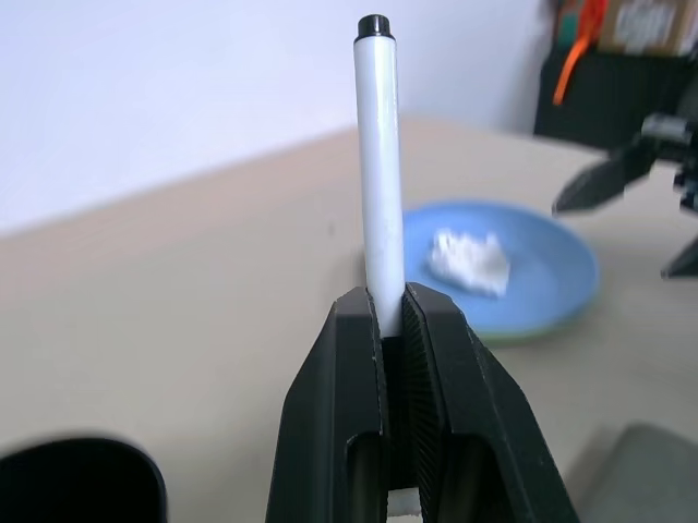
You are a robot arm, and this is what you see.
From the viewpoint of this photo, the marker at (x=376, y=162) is 92 mm away.
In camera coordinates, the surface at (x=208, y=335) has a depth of 332 mm.
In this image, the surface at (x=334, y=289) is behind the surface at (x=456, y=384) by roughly 304 mm.
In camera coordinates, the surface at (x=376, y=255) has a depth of 91 mm.
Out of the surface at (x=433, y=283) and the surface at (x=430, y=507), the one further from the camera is the surface at (x=433, y=283).
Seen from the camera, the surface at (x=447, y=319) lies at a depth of 74 mm.
